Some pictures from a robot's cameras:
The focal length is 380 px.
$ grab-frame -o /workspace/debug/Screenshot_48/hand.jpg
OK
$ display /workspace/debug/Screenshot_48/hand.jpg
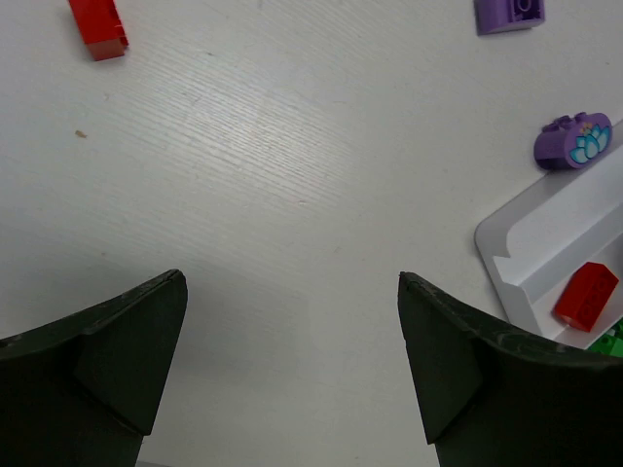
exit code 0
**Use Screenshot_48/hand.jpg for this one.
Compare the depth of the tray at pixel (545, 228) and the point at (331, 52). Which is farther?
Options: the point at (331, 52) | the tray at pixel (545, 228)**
the tray at pixel (545, 228)

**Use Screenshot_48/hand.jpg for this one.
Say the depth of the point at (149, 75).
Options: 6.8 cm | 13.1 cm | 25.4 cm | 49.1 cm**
25.4 cm

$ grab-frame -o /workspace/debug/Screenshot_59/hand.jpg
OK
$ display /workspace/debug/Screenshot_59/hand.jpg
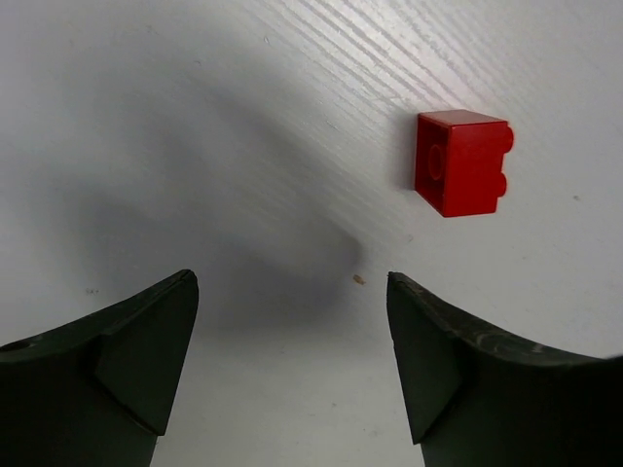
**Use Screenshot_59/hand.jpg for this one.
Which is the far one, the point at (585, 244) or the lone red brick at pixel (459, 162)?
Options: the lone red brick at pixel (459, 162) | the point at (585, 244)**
the point at (585, 244)

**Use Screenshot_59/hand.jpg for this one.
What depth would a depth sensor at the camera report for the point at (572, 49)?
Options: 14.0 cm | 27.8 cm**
14.0 cm

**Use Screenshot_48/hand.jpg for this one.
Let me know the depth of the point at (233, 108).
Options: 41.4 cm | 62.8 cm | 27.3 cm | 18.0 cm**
27.3 cm

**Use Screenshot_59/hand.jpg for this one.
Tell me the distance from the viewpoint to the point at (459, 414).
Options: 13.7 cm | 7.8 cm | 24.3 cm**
7.8 cm

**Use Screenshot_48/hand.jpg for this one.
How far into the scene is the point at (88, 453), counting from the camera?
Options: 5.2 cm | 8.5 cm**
8.5 cm

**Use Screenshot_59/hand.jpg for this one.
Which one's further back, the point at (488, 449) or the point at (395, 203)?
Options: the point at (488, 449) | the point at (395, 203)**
the point at (395, 203)

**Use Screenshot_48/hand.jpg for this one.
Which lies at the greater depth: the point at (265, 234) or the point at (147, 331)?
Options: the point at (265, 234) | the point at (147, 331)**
the point at (265, 234)

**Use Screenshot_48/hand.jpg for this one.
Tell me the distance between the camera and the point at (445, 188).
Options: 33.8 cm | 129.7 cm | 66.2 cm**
33.8 cm

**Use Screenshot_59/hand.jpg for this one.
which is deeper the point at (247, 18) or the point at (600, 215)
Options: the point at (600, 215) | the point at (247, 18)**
the point at (600, 215)

